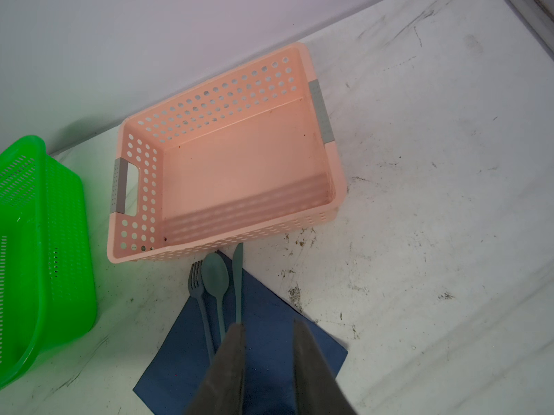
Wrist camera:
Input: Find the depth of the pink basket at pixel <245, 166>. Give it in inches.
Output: About 13.9 in from the camera.
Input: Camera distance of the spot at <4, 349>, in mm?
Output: Somewhere near 381 mm.
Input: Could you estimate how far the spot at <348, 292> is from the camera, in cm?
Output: I'd say 27.4 cm.
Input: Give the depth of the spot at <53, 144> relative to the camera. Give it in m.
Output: I'd estimate 0.523 m.
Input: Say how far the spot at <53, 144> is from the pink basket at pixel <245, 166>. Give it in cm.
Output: I get 51.8 cm.
